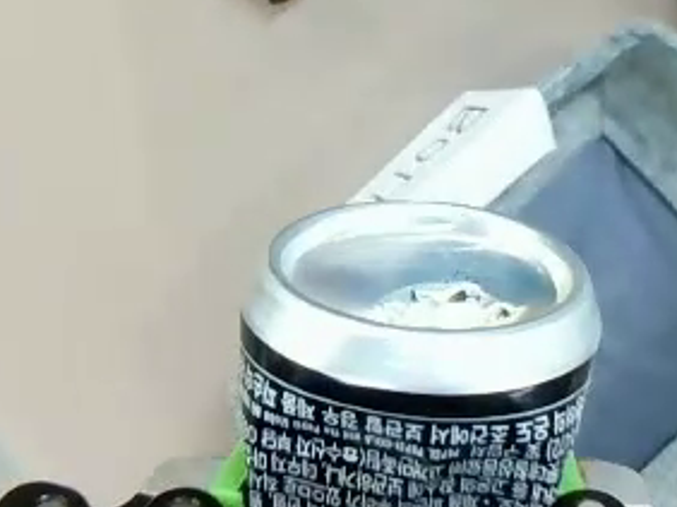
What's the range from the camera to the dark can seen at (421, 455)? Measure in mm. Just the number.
100
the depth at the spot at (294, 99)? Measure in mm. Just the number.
500
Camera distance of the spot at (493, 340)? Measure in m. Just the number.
0.097
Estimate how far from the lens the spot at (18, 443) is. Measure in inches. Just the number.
19.4
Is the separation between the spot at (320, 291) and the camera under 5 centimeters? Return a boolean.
false
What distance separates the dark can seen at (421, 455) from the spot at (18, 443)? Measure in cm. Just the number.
45.1
